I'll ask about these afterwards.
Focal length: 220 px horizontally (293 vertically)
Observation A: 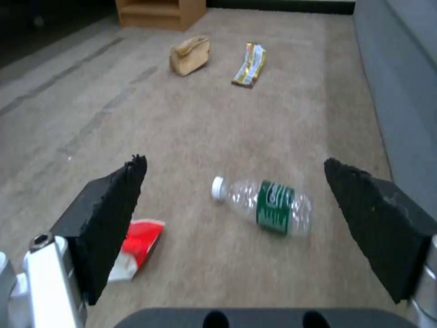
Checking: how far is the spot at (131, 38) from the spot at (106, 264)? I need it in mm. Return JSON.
{"value_mm": 1223}

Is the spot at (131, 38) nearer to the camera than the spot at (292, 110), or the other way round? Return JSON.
{"value": "spot at (292, 110)"}

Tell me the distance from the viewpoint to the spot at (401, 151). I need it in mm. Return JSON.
{"value_mm": 425}

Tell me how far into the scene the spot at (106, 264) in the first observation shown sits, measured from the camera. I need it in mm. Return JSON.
{"value_mm": 84}

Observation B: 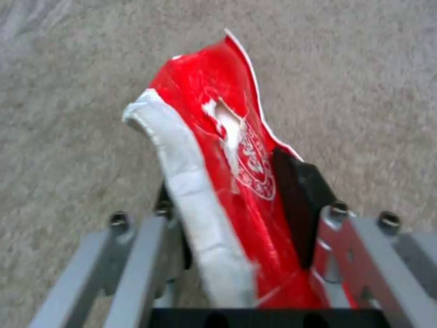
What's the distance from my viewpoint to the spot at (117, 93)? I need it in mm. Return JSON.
{"value_mm": 171}

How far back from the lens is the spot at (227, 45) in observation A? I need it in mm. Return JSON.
{"value_mm": 997}

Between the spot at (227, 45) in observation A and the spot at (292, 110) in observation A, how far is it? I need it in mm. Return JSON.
{"value_mm": 487}

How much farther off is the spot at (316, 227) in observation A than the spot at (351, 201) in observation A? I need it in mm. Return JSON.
{"value_mm": 298}

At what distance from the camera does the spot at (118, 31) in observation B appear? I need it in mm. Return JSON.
{"value_mm": 203}

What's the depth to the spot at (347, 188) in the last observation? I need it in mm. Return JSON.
{"value_mm": 143}

